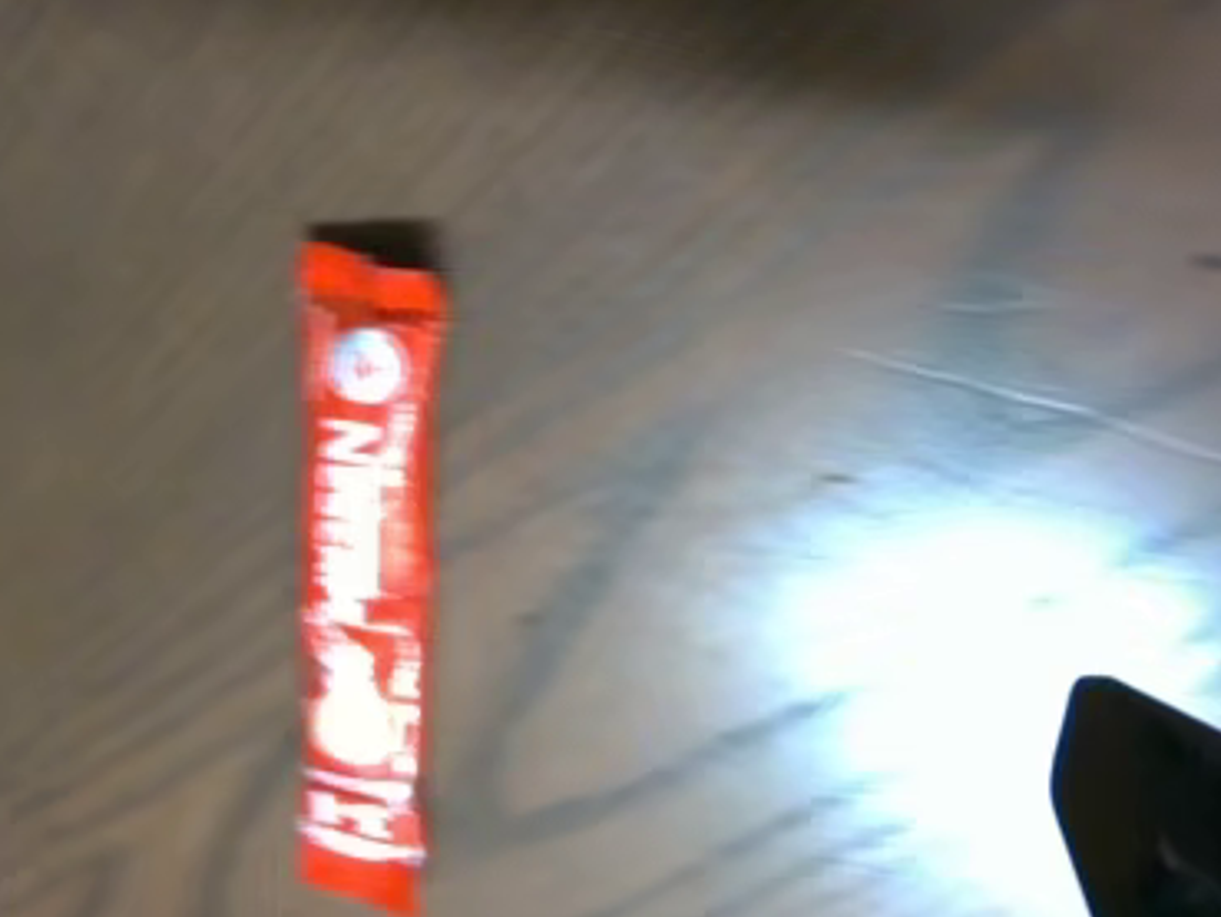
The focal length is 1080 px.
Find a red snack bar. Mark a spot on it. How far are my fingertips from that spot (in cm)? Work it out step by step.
Where the fingertips would meet: at (481, 803), depth ≈ 9.5 cm
Red snack bar: at (372, 302), depth ≈ 21.1 cm
Ahead = object depth − fingertip depth = 21.1 − 9.5 = 11.6 cm
Right of the fingertips ≈ -2.2 cm
Down from the fingertips ≈ -5.6 cm
Straight-line distance = √(ahead² + right² + down²) = √(11.6² + (-2.2)² + (-5.6)²) = 13.1 cm
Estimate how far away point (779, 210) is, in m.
0.194
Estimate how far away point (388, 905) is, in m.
0.251
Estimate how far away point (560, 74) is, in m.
0.200
